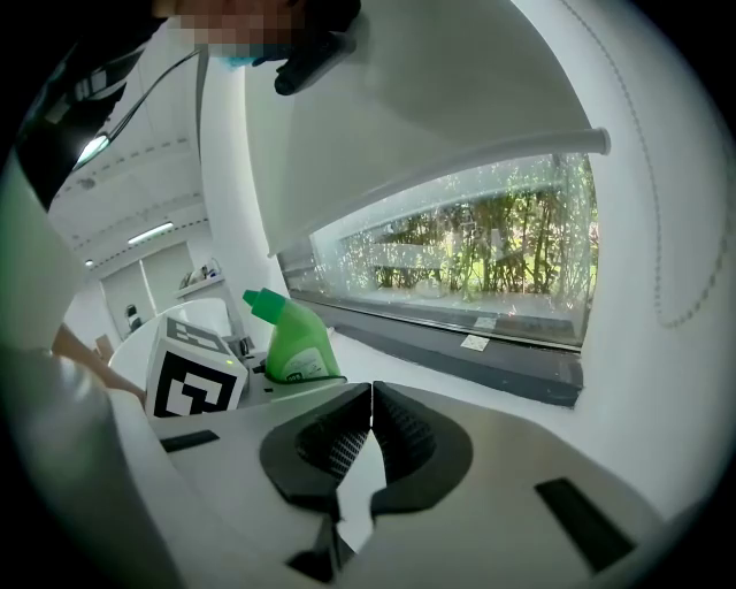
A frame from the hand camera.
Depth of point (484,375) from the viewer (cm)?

approx. 23.0 cm

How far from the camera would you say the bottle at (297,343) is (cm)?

approx. 15.9 cm

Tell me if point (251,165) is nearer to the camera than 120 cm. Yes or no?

yes

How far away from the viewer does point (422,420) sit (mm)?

approx. 62 mm

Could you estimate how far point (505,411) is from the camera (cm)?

approx. 18.3 cm

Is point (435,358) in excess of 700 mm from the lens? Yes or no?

no

